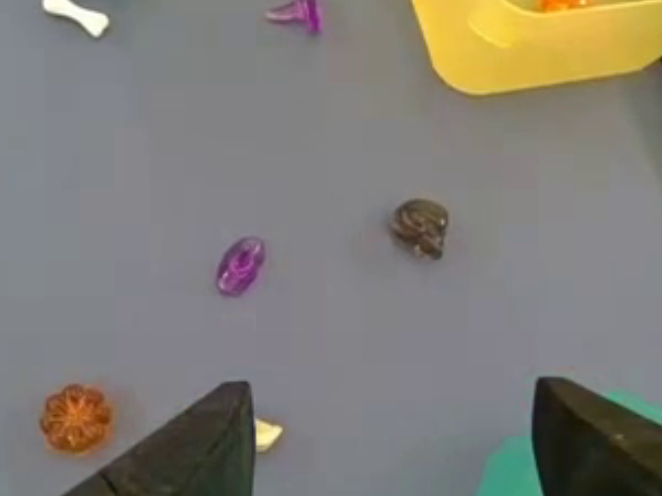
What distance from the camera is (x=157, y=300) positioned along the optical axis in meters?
0.260

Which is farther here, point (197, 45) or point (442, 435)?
point (197, 45)

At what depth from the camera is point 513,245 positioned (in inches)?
11.70

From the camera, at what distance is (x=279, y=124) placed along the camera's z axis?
0.964 ft

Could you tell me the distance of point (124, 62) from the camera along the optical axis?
289 millimetres

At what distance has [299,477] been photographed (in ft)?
0.819

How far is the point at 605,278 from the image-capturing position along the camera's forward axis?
11.84 inches

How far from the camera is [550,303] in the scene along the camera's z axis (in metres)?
0.292

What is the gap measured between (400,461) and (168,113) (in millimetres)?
160

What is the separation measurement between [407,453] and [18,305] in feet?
0.488

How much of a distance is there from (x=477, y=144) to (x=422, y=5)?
64 mm

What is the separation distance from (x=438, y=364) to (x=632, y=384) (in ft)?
0.270

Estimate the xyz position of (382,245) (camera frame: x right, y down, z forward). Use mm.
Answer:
(20, 0, 286)

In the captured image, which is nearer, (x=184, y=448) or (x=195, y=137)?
(x=184, y=448)

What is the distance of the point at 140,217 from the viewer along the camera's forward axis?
0.269 meters

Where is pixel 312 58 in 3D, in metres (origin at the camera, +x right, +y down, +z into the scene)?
(-0.008, -0.079, 0.307)

